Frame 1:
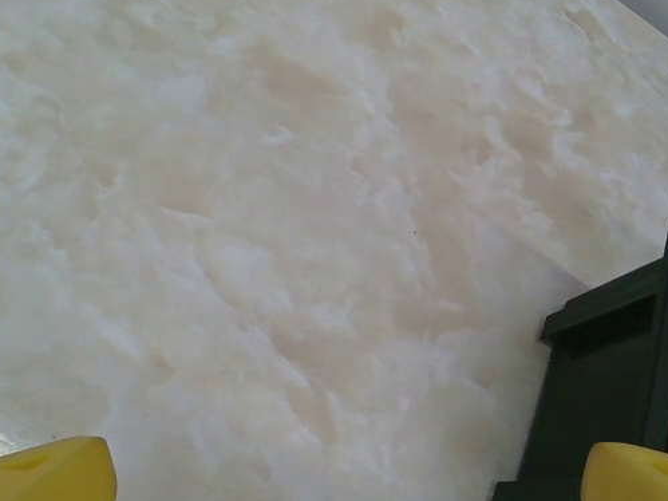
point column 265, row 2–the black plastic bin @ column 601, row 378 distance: 0.257m
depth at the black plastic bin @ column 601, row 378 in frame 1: 0.214m
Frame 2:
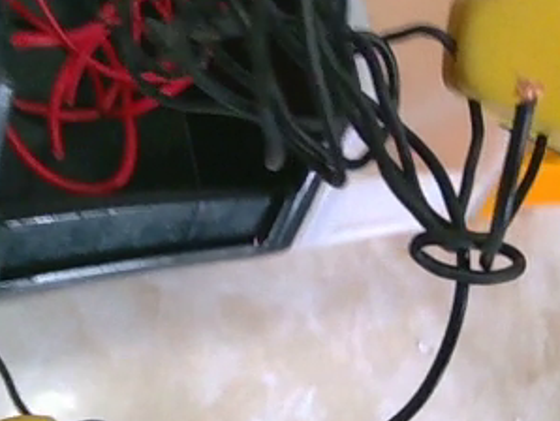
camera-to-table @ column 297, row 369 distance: 0.290m
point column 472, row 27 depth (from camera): 0.107m
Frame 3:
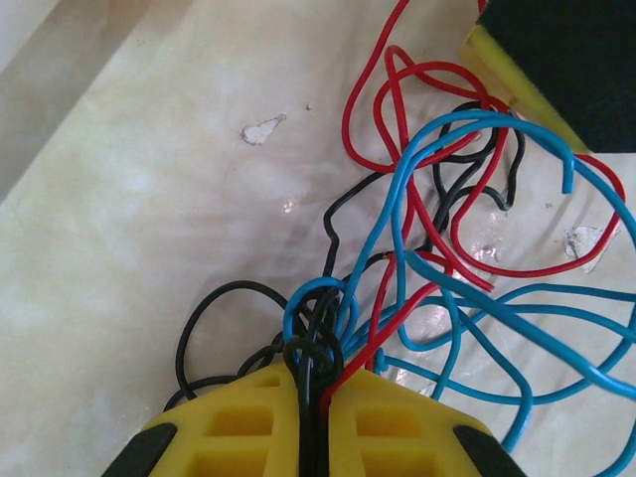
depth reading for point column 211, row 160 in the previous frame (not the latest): 0.273m
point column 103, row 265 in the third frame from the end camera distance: 0.210m
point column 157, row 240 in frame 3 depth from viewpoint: 0.096m
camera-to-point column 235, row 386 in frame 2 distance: 0.269m
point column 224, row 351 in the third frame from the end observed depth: 0.212m
